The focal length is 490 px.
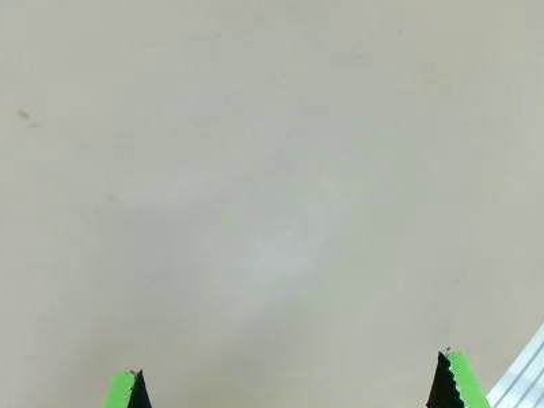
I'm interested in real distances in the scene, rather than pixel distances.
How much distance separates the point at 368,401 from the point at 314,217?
155 millimetres

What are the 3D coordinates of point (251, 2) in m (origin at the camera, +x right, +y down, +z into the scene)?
(-0.016, -0.168, 0.386)

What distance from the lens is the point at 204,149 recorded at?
362 mm

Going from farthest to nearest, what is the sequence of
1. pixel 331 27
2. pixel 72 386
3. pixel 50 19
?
pixel 331 27 > pixel 50 19 > pixel 72 386

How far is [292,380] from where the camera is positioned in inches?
14.03

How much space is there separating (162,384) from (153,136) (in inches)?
7.17

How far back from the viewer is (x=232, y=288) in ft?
1.164

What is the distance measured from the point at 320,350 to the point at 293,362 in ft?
0.076

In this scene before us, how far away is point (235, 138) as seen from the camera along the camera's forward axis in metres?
0.369

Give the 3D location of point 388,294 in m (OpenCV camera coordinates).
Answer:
(0.094, 0.072, 0.382)

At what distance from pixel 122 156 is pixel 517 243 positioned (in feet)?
1.152

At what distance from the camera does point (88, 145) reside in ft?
1.126

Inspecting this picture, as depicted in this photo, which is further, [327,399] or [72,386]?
[327,399]

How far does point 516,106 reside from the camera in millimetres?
437

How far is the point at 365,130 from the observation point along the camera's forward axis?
1.293 ft

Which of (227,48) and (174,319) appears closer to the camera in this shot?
(174,319)

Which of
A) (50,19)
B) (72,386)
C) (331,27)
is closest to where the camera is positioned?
(72,386)

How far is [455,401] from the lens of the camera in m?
0.111

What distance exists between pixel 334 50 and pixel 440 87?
10.2cm

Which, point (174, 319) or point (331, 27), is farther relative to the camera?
point (331, 27)

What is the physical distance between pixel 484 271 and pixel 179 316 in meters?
0.265

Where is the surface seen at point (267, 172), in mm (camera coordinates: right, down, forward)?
(-3, -24, 371)

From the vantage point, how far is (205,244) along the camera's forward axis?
1.162 ft
